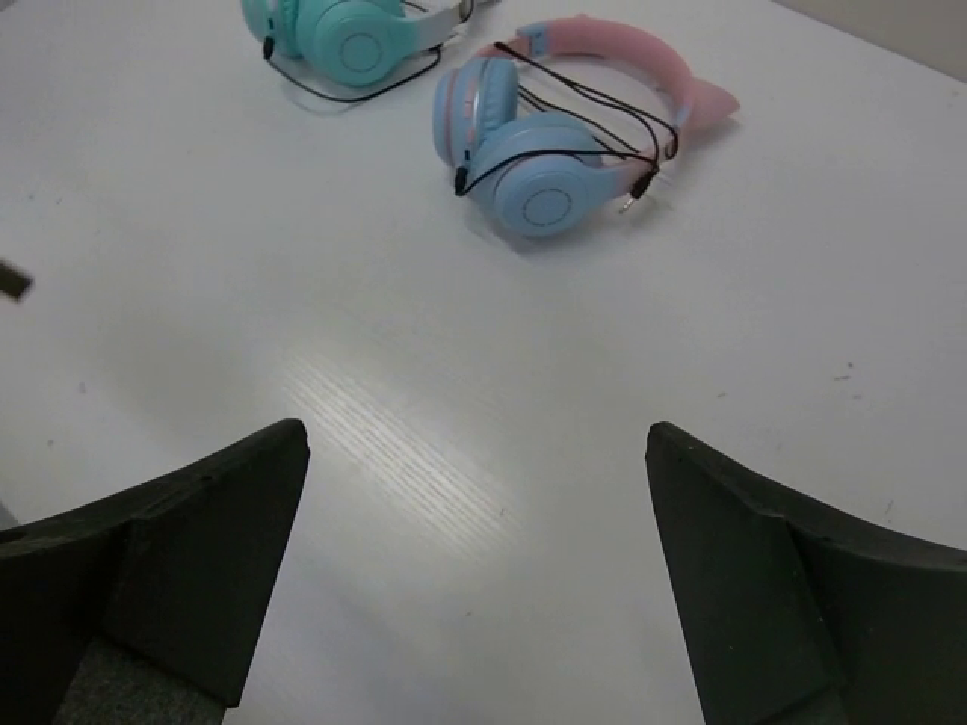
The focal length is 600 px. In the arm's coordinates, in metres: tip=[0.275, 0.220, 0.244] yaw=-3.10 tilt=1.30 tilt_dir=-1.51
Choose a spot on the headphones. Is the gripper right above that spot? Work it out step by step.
Headphones: pixel (535, 169)
Going straight down, the gripper lands at: (513, 546)
Gap right in the image ≈ 0.019 m
Gap up in the image ≈ 0.221 m
Image right, in the arm's axes = (cos(yaw), sin(yaw)) = (cos(-3.10), sin(-3.10)) = (-0.999, -0.042)
Image up, in the arm's axes = (-sin(yaw), cos(yaw)) = (0.042, -0.999)
Move = gap right × image right + gap up × image up = 0.019 × (-0.999, -0.042) + 0.221 × (0.042, -0.999) = (-0.010, -0.222) m
New position = tip + move = (0.275, 0.220) + (-0.010, -0.222) = (0.265, -0.002) m
Length of the move = √((-0.010)² + (-0.222)²) = 0.222 m
Lined up (within 0.02 m)? 0.222 ≥ 0.02, so no
